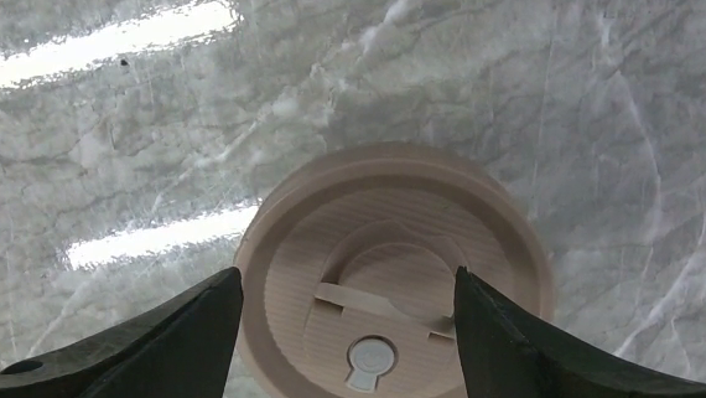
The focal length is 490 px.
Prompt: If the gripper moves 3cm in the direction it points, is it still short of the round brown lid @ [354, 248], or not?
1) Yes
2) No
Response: 2

